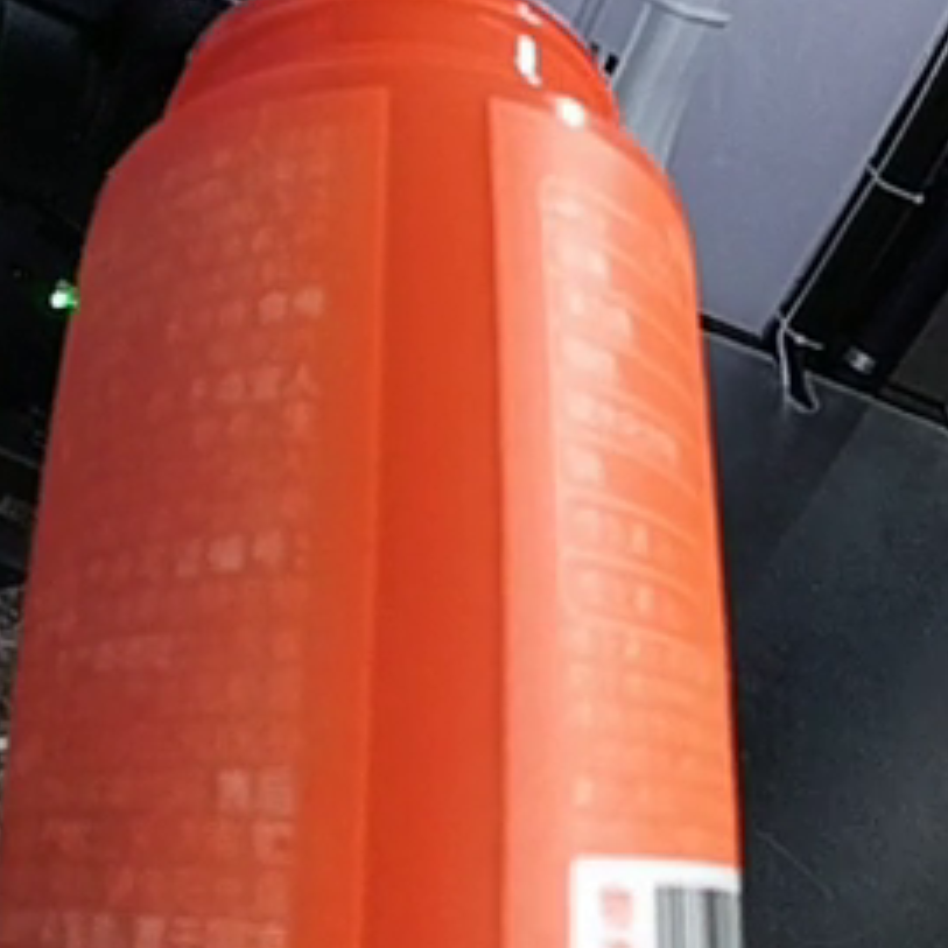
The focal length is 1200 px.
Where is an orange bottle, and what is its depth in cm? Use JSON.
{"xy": [372, 848], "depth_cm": 5.6}
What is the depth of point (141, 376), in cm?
7.7
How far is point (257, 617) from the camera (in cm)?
6.4
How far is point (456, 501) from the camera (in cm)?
6.6
